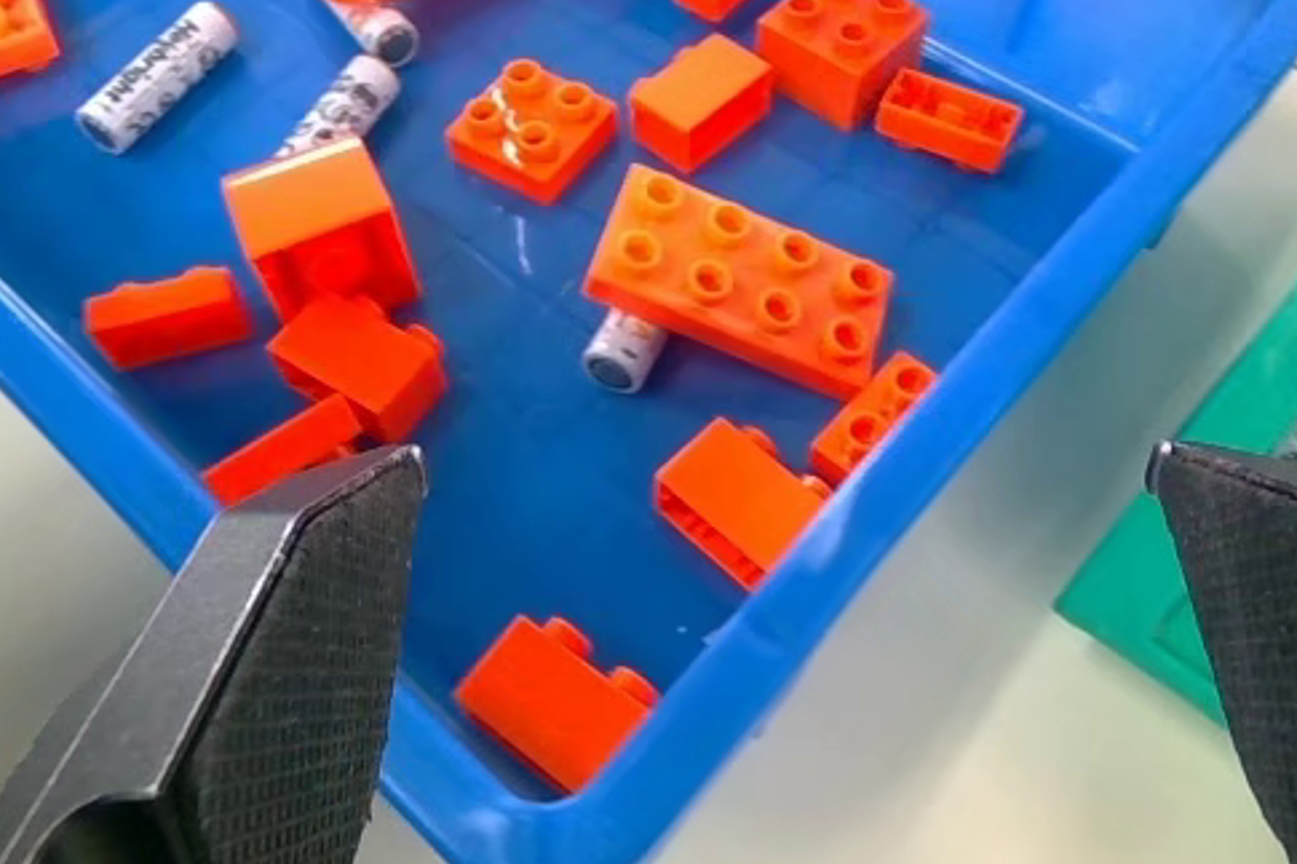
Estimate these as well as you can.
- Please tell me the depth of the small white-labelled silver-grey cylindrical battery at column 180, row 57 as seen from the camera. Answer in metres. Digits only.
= 0.265
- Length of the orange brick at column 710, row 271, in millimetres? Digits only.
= 60
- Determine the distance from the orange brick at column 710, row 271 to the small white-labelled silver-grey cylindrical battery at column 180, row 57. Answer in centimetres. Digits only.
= 15.1
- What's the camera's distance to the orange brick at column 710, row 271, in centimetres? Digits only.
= 21.8
